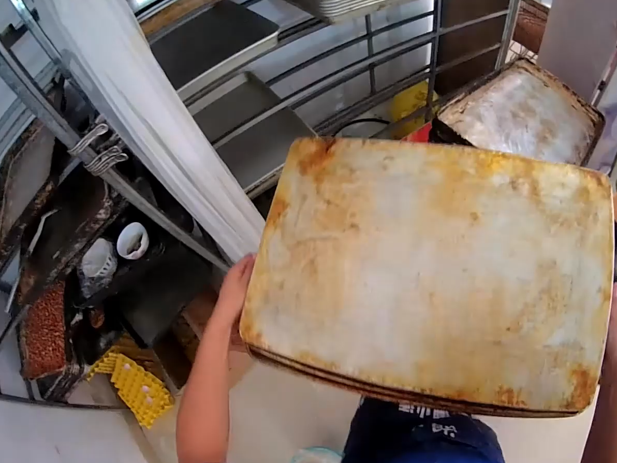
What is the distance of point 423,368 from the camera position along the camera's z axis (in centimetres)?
38.2

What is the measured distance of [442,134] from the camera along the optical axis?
0.73 metres

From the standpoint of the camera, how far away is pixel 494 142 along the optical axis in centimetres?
72.3

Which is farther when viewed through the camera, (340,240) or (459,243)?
(340,240)

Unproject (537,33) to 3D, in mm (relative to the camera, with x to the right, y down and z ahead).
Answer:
(1370, -1250, 1307)

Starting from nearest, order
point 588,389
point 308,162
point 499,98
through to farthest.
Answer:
point 588,389 → point 308,162 → point 499,98

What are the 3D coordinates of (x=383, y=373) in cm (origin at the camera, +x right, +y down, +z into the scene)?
(10.0, 19.7, 40.4)

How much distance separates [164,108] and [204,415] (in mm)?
542

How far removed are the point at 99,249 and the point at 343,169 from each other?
2.615ft

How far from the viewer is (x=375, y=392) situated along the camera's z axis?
433mm

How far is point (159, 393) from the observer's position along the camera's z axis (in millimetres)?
1377

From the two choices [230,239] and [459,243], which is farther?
[230,239]

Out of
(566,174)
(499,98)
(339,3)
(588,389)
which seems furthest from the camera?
(499,98)

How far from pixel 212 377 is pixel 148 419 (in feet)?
4.82

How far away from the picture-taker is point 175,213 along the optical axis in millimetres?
940

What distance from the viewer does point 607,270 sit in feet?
0.99

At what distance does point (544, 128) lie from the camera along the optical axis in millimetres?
743

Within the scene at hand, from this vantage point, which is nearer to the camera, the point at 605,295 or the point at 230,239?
the point at 605,295

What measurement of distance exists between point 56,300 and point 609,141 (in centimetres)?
245.7

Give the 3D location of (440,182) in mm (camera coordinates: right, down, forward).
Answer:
(196, -74, 444)

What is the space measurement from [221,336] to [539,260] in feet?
1.63

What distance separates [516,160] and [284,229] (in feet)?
1.28

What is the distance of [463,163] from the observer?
0.44m
